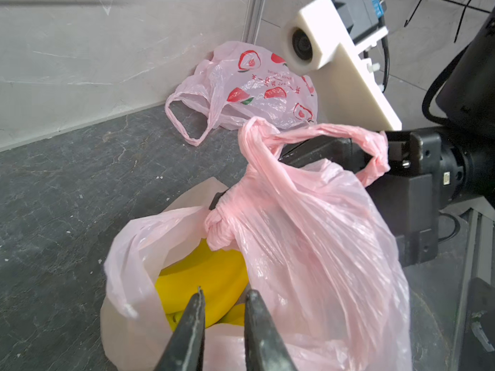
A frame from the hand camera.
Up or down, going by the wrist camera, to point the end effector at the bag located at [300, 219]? up
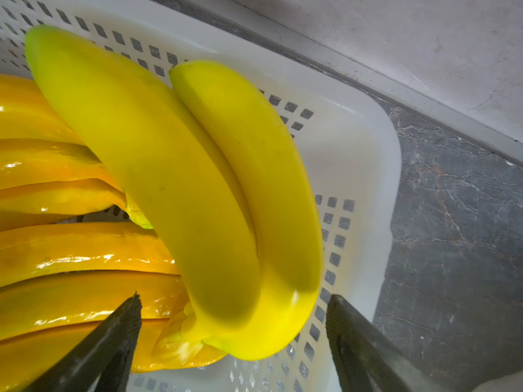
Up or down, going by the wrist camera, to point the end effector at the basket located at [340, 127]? up
